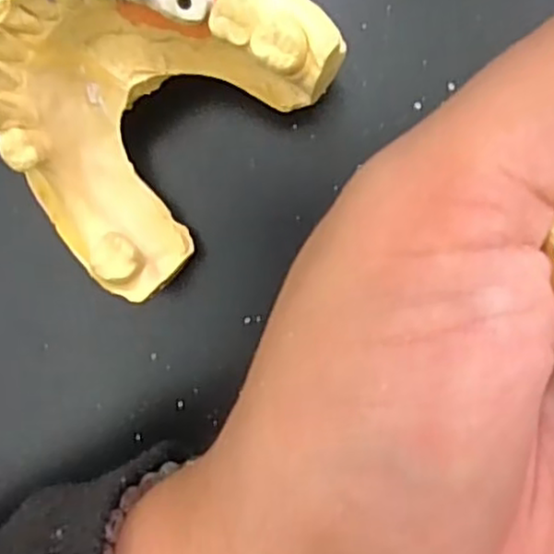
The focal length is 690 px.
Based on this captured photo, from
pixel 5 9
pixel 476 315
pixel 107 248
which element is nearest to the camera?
pixel 476 315

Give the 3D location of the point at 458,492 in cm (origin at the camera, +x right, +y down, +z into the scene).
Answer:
(2.1, 2.5, 7.9)

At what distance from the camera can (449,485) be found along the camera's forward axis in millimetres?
78

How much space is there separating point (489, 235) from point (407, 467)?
0.028m

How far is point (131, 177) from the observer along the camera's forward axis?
157mm

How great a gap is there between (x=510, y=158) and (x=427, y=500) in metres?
0.040

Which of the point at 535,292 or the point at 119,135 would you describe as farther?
the point at 119,135

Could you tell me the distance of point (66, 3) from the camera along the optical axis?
0.442 ft

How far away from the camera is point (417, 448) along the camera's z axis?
0.252 feet

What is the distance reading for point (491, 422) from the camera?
0.078 m

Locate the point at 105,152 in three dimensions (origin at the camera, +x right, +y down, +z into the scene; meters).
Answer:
(-0.039, -0.028, 0.156)

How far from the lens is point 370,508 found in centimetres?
7.8

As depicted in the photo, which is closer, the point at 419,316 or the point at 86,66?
the point at 419,316

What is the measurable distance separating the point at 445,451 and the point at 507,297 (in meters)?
0.019

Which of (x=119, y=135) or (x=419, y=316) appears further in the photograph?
(x=119, y=135)

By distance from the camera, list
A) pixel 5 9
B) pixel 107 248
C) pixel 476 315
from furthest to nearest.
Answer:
1. pixel 107 248
2. pixel 5 9
3. pixel 476 315

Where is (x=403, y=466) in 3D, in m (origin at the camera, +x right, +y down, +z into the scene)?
(0.014, 0.021, 0.077)

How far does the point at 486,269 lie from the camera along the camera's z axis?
7.8 cm

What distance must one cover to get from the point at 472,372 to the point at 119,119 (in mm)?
104

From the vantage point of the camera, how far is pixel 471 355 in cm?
7.7

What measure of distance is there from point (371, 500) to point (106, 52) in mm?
111

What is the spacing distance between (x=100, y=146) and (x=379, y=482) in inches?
4.23

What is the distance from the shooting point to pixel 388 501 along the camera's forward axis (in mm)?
78
